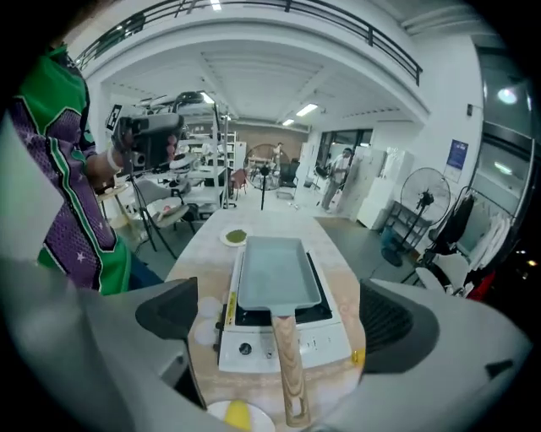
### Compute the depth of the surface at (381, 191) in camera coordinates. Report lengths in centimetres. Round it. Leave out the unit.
208

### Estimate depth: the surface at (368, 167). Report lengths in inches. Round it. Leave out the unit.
95

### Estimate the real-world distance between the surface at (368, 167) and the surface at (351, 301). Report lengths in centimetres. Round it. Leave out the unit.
318

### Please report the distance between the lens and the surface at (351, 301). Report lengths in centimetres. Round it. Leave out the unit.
35

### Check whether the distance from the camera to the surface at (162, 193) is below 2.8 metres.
Yes.

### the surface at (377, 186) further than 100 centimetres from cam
Yes.

